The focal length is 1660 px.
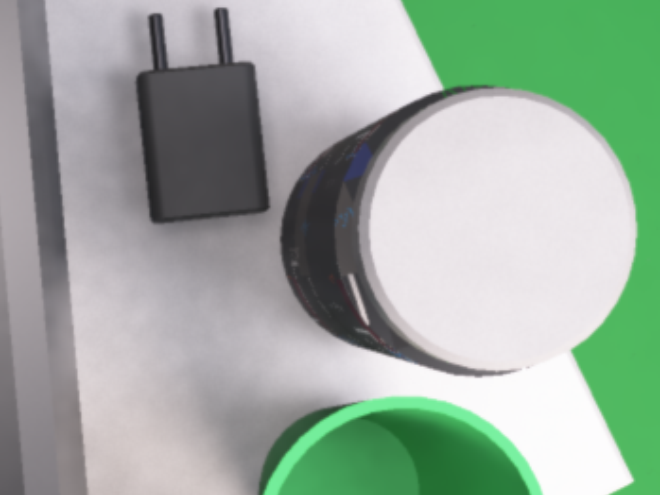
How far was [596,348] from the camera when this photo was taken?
4.860 feet

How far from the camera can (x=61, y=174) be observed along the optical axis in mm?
485

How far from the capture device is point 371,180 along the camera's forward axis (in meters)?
0.35

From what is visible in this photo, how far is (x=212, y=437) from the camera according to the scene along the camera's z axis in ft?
1.61

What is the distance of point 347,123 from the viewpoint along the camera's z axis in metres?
0.50

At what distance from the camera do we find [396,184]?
355 millimetres

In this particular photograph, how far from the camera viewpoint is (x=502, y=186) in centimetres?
35.8

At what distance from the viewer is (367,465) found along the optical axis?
1.613 ft
